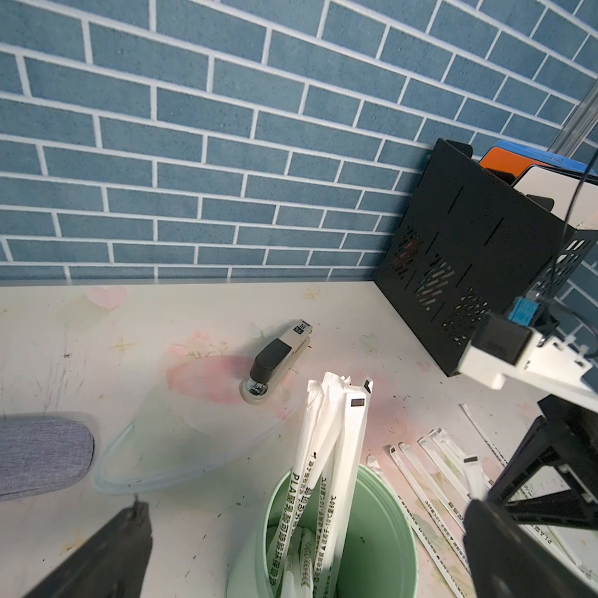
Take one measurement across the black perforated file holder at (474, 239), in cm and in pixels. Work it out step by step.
Actual size ~ 27.1 cm
Edge pixels: (412, 331), (511, 187)
Apparent size = sqrt((511 - 412)**2 + (331 - 187)**2) = 175 px
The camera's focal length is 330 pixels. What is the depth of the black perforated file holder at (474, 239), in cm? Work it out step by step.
Depth = focal length * actual size / apparent size = 330 * 27.1 / 175 = 51.1 cm
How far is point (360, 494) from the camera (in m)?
0.261
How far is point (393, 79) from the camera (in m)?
0.486
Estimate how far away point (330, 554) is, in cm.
20.2
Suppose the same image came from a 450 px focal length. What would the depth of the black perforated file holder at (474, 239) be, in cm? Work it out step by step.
Depth = focal length * actual size / apparent size = 450 * 27.1 / 175 = 69.7 cm
